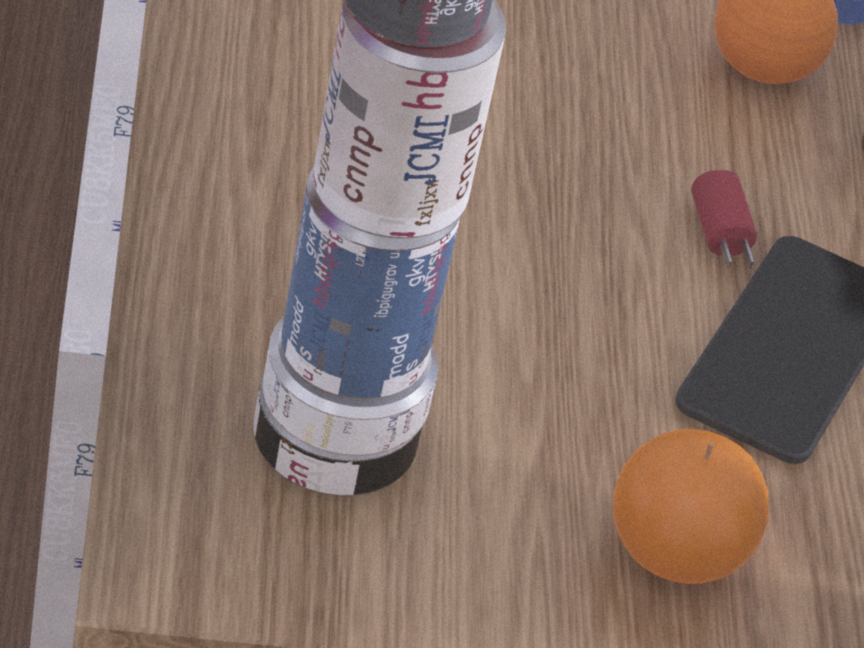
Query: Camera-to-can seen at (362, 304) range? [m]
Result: Maybe 1.42 m.
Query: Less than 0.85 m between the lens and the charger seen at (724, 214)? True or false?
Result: False
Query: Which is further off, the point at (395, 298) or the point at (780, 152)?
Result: I think the point at (780, 152).
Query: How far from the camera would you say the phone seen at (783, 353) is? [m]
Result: The camera is 1.64 m from the phone seen at (783, 353).
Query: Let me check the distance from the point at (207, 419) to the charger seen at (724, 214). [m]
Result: Close to 0.33 m.
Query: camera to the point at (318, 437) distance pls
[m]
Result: The point at (318, 437) sits about 1.48 m away.
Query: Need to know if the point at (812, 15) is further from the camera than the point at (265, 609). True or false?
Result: True
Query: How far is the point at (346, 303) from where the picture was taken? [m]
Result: Somewhere near 1.43 m.
